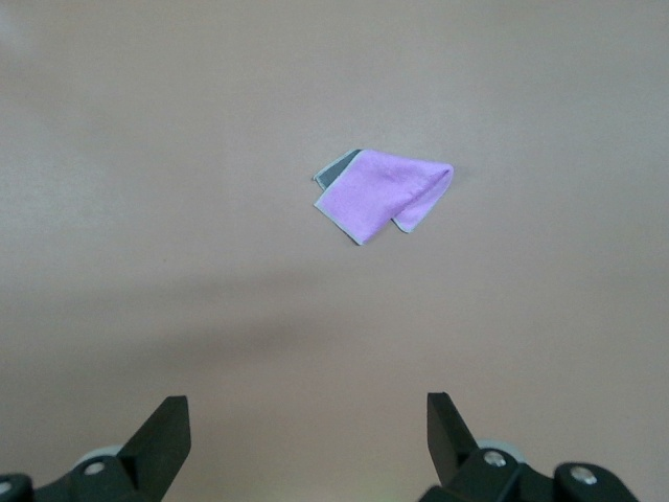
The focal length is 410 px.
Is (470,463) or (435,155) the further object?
(435,155)

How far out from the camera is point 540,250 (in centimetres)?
65.2

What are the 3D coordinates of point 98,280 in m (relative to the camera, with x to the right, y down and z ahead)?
(-0.373, 0.044, 0.628)

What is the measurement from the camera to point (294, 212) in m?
0.631

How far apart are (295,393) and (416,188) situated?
0.381 m

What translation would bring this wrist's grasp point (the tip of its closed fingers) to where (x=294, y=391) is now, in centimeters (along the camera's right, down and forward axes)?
(-5.9, 16.7, 49.6)

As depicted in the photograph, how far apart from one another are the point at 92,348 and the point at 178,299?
0.523 ft

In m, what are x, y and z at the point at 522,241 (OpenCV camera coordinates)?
(0.298, -0.019, 0.650)

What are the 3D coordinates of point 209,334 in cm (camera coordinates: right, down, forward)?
(-20.4, 13.0, 64.4)

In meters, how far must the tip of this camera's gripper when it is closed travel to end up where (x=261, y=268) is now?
0.486

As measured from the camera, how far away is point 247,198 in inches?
24.61

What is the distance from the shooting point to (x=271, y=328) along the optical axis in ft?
2.124

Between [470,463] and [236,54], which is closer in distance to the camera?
[470,463]

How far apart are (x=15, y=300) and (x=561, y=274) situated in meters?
0.871

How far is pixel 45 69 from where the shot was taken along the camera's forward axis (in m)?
0.593

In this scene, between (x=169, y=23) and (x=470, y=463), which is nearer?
(x=470, y=463)

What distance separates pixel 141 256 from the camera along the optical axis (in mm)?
627

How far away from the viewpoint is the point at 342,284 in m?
0.645

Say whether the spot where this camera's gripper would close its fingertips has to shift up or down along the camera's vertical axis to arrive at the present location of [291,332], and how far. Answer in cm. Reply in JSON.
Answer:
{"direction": "down", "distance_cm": 6.8}

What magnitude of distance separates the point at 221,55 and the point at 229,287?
0.351 meters

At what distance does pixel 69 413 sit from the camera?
647 millimetres

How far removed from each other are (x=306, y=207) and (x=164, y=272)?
0.803 feet

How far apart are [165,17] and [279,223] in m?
0.347

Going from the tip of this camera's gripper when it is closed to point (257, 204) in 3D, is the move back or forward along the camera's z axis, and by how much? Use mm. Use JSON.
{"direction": "forward", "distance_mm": 463}

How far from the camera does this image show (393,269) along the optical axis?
646 mm
